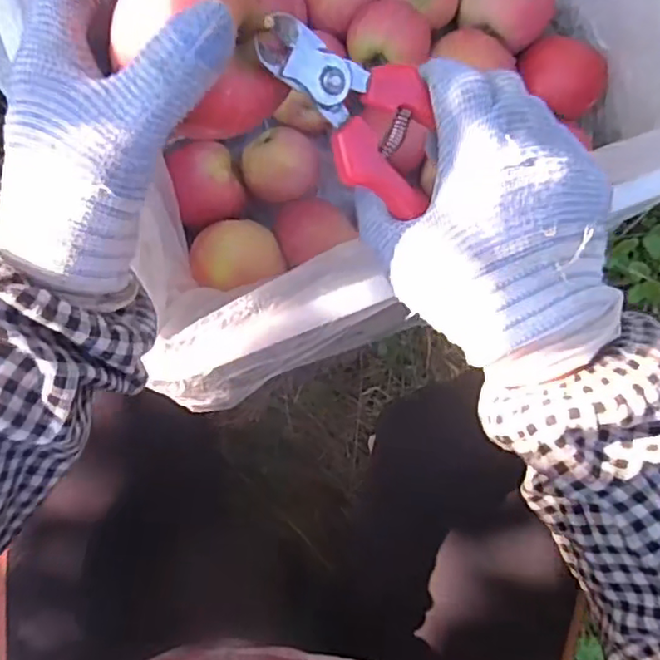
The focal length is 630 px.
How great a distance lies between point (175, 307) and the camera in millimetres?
414

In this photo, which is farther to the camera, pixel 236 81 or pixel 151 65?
pixel 236 81

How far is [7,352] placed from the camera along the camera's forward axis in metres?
0.233

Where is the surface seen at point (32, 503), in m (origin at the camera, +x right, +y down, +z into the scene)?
(-0.141, 0.081, 0.298)

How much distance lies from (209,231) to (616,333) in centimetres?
38.6

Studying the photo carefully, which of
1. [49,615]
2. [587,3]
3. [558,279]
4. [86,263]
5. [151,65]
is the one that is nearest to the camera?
[151,65]

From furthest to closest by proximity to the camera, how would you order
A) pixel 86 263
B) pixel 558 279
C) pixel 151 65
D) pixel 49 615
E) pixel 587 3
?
pixel 587 3
pixel 49 615
pixel 558 279
pixel 86 263
pixel 151 65

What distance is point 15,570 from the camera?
15.61 inches

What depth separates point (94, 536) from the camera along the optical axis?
0.394 metres

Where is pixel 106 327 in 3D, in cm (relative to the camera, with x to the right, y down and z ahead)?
(-8.6, -0.2, 24.1)

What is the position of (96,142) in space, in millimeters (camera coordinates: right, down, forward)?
(-82, -66, 217)

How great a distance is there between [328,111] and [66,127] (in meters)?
0.101

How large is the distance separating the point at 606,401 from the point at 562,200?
8.3 centimetres

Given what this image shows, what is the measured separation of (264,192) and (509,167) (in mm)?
378

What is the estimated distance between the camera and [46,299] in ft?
0.726

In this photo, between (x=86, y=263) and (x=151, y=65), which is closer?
(x=151, y=65)

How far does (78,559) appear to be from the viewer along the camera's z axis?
1.294 ft

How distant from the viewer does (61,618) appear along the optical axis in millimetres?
398

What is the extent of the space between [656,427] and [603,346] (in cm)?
4.2

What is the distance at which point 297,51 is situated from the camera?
0.783 ft

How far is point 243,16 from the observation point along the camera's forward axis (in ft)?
0.753

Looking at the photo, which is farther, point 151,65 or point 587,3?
point 587,3

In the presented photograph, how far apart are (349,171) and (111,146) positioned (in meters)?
0.094
